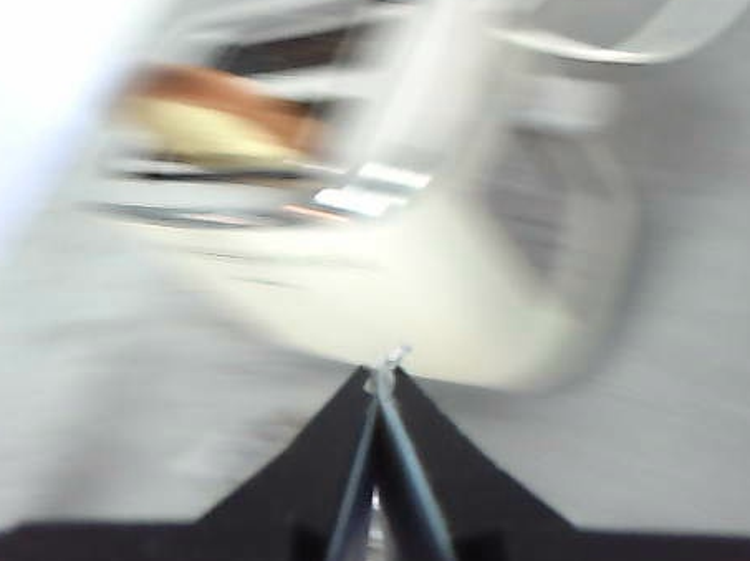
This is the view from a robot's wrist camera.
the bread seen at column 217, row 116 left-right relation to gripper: left
